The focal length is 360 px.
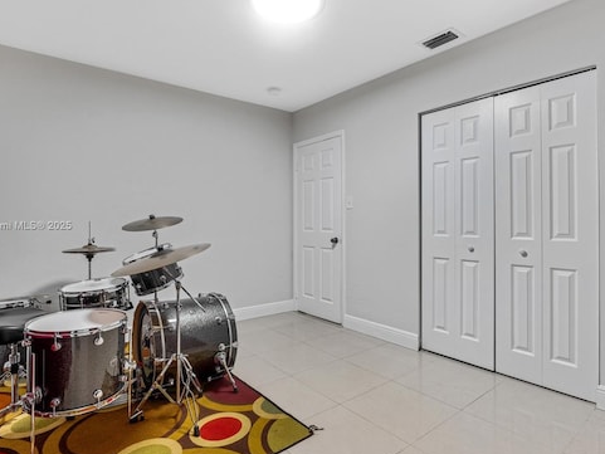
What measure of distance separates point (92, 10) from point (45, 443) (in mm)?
2583

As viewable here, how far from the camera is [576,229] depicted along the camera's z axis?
221 cm

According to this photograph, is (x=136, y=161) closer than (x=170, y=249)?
No

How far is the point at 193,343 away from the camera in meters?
2.30

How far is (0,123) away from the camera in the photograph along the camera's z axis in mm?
2882

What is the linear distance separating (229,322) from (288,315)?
1.95 m

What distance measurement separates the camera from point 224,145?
158 inches

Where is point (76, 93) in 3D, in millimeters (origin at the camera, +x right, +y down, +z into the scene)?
(-1972, -1166, 3170)

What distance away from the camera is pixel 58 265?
3091 mm

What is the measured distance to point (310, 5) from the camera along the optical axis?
2.17 metres

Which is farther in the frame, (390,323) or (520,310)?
(390,323)

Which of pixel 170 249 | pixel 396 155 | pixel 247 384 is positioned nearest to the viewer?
pixel 170 249

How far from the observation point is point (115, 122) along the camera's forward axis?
11.0 ft

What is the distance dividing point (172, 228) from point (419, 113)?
261 centimetres

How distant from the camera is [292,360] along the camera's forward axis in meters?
2.97

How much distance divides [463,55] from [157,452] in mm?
3319

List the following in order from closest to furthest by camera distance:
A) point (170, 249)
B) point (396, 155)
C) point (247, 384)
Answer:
point (170, 249) → point (247, 384) → point (396, 155)

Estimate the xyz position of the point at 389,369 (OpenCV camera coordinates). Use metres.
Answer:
(0.68, 1.11, 2.76)

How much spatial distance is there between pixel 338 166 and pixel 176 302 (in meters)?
2.33

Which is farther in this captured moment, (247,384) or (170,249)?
(247,384)

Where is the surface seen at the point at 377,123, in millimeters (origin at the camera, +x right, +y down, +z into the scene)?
(748, -1015, 3472)

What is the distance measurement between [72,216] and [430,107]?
10.6ft

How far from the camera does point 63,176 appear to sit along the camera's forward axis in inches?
123
